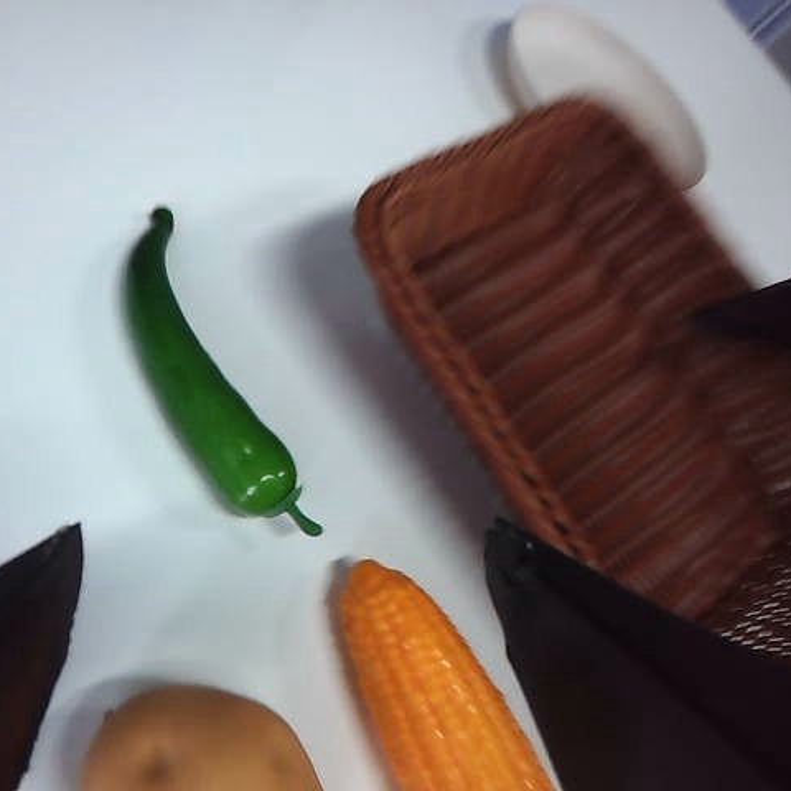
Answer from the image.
> Horizontally in the image, which side of the gripper is the tan potato on?
Left
> In the photo, does the tan potato lie right or left of the bumpy orange-yellow corn?
Left
